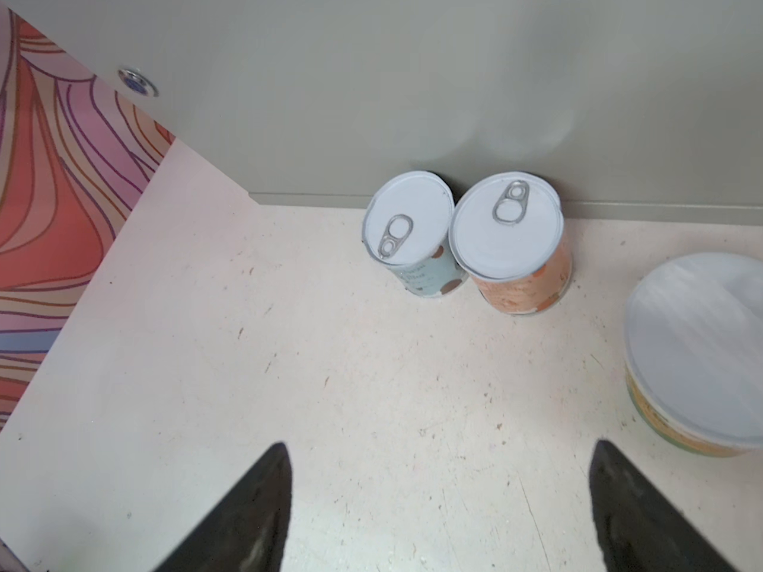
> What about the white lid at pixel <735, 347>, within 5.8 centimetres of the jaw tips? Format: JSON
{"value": false}
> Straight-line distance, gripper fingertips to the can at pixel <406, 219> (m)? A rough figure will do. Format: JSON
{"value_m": 0.21}
